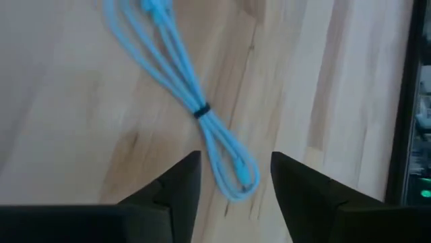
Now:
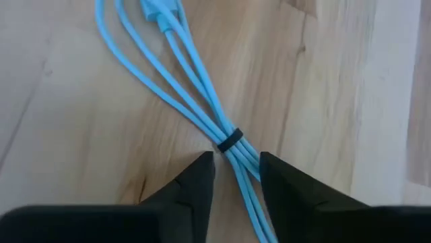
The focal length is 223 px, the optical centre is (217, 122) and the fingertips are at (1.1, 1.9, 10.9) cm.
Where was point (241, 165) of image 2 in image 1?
[210, 131]
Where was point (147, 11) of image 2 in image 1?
[146, 8]
